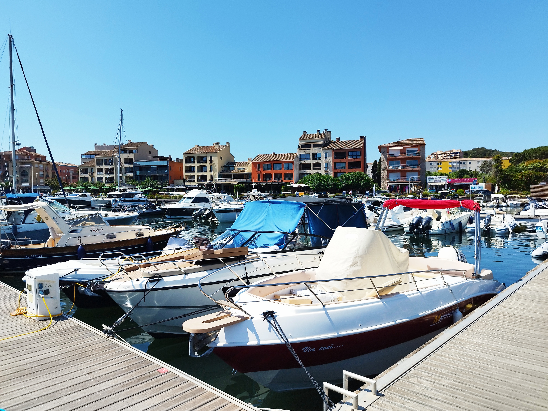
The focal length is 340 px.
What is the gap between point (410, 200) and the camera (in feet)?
30.1

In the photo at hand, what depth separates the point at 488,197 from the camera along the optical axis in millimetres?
58875

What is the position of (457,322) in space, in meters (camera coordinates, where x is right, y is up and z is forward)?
(3.48, -2.21, 6.45)

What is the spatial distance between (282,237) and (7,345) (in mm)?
6235

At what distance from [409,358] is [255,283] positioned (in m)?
2.84

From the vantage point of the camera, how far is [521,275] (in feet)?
45.0

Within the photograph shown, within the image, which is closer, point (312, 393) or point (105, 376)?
point (105, 376)

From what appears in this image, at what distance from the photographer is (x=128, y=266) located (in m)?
8.30

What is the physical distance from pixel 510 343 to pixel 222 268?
5.24 metres

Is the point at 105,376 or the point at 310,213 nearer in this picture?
the point at 105,376

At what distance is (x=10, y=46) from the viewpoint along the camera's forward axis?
76.1ft

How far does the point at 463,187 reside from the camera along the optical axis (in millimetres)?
75312

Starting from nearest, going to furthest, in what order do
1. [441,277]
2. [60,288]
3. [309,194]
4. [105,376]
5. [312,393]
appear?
[105,376] → [312,393] → [441,277] → [60,288] → [309,194]

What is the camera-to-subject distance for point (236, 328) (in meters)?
5.14

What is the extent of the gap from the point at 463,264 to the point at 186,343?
7017mm

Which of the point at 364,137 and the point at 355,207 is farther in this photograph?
the point at 364,137

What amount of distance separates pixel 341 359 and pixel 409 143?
223ft

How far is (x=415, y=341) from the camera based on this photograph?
247 inches

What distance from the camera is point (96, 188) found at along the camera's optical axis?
60.2m

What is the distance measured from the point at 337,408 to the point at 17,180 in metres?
94.4

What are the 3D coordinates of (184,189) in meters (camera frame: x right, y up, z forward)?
(-18.68, 3.40, 70.62)

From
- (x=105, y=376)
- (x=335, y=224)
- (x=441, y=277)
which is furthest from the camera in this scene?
(x=335, y=224)

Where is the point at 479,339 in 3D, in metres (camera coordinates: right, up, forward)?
(3.42, -2.23, 5.65)
